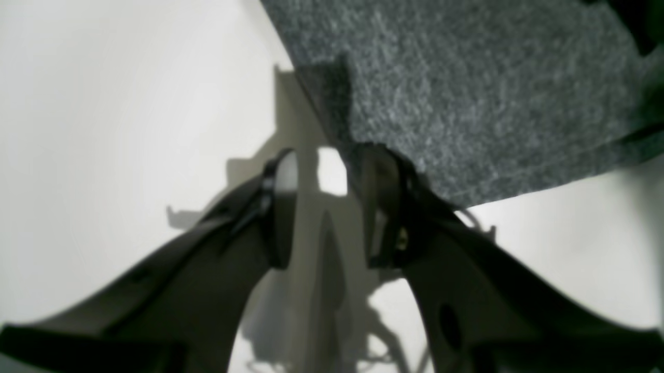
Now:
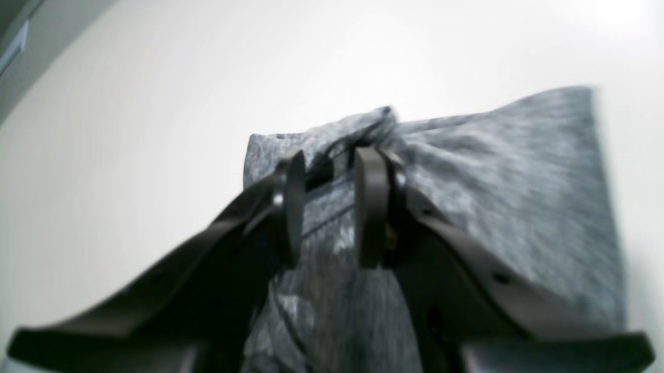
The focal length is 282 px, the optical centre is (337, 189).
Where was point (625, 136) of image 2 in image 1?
out of view
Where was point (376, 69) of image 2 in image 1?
out of view
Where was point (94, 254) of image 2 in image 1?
out of view
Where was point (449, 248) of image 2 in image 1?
on the gripper
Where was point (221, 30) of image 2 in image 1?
out of view
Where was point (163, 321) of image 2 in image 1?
on the gripper
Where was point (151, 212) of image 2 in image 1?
[49, 46]
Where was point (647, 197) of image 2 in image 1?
out of view
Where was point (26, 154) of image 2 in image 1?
out of view
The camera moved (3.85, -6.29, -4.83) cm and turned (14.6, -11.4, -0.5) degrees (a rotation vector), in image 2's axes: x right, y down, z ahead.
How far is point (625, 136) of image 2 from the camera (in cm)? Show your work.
Same point in image 1: out of view, so can't triangulate
Depth by eye: about 13.4 cm
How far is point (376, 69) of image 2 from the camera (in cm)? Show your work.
Same point in image 1: out of view, so can't triangulate
Depth by eye: about 19.1 cm
